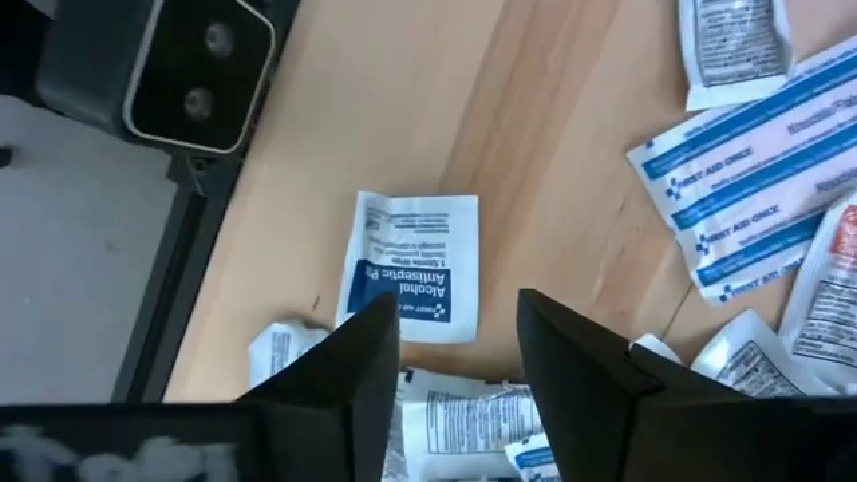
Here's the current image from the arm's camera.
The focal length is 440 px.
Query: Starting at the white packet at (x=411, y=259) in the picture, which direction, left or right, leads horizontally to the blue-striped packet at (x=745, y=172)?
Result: right
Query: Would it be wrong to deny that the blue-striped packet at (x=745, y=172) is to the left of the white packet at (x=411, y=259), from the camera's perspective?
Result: no
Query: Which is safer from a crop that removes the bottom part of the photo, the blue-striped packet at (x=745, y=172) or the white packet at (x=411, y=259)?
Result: the blue-striped packet
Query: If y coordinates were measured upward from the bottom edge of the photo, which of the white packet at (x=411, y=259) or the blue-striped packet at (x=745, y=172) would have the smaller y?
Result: the white packet
